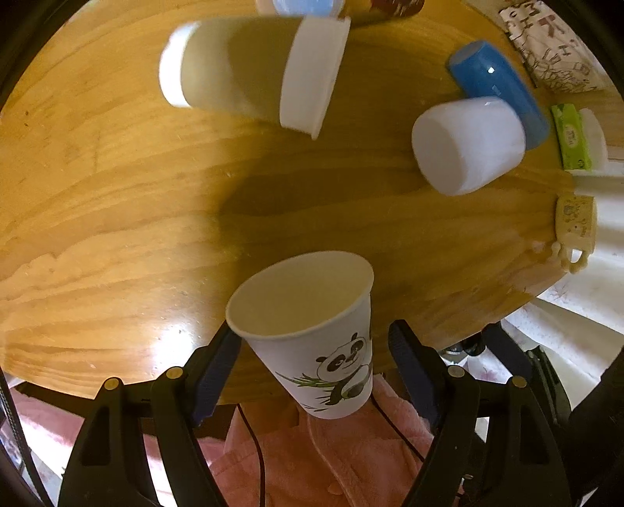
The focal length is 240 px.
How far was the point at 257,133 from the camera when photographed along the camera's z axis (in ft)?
0.42

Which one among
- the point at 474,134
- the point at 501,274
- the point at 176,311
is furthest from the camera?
the point at 501,274

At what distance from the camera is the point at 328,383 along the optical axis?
0.343 feet

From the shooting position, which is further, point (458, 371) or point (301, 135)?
point (301, 135)

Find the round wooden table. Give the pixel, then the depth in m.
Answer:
(117, 195), 0.115 m

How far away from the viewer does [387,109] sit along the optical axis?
14.3 centimetres

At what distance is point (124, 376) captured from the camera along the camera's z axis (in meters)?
0.14

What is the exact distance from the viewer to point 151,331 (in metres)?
0.14

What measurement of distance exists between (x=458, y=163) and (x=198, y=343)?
8.10 inches

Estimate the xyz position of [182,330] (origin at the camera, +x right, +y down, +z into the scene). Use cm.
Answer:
(-9.1, 4.9, 14.4)

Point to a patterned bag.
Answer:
(546, 47)

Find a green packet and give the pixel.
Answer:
[571, 137]

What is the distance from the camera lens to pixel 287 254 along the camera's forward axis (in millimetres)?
150

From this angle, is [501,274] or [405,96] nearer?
[405,96]

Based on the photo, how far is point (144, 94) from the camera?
102 millimetres

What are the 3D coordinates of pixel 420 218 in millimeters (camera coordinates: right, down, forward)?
(82, -32, 167)

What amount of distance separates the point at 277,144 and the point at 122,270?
0.440 ft

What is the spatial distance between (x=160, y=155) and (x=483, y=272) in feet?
0.96

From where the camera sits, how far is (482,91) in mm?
118

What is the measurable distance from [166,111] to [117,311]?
143mm
